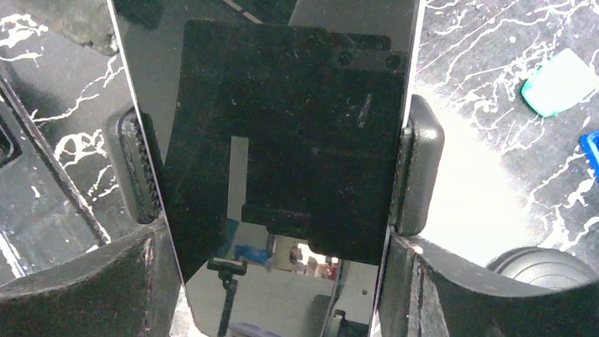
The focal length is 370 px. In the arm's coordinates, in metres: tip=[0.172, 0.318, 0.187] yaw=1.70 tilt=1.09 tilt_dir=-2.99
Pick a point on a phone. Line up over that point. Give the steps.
Phone: at (271, 86)
Where the gripper would land: (278, 217)
Offset right in the image: about 0.003 m
Offset up in the image: about 0.025 m
Image right, in the arm's axes = (cos(yaw), sin(yaw)) = (cos(1.70), sin(1.70)) = (-0.129, 0.992)
Image up, in the arm's axes = (-sin(yaw), cos(yaw)) = (-0.992, -0.129)
Move = offset right * image right + offset up * image up = 0.003 * (-0.129, 0.992) + 0.025 * (-0.992, -0.129) = (-0.025, 0.000) m
New position = tip + move = (0.172, 0.318) + (-0.025, 0.000) = (0.147, 0.318) m
Length of the move = sqrt((-0.025)^2 + 0.000^2) = 0.025 m
Lined up already (within 0.02 m)? 0.025 >= 0.02, so no
